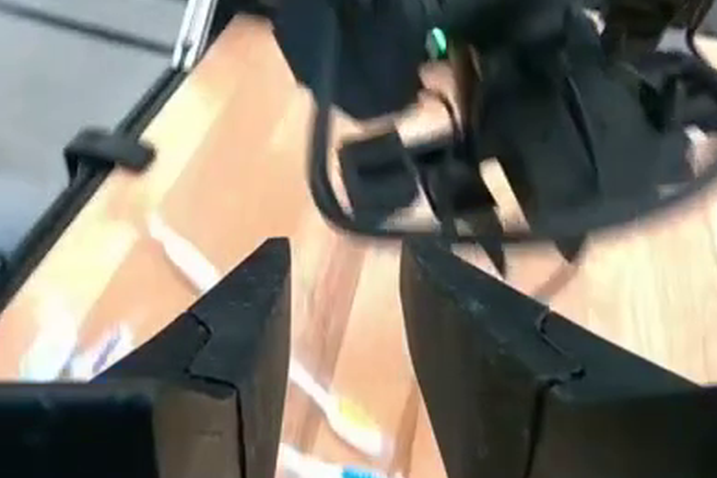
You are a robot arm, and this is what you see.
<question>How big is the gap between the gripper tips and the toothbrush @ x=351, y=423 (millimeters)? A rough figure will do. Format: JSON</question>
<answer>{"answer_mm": 221}</answer>
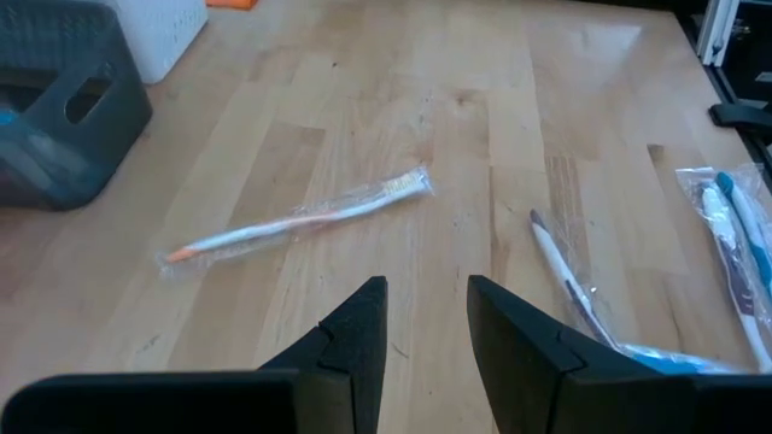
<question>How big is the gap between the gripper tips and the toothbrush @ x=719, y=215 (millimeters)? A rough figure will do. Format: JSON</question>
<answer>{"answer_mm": 303}</answer>
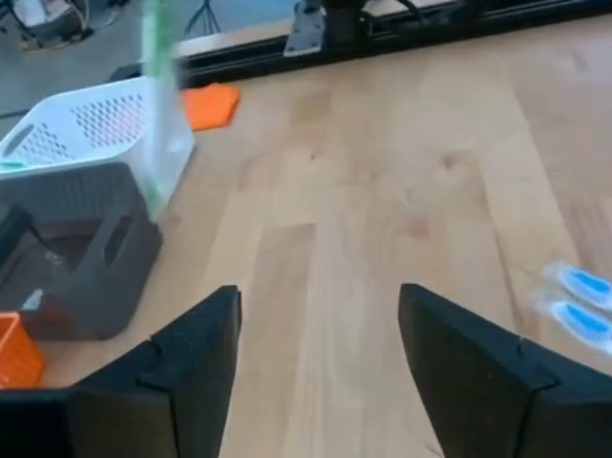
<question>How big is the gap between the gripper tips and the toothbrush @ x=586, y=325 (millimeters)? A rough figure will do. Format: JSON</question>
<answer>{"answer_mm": 207}</answer>
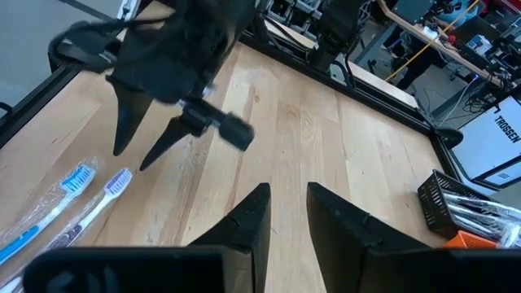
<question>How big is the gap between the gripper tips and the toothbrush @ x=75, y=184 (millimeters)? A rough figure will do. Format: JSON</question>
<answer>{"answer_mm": 227}</answer>
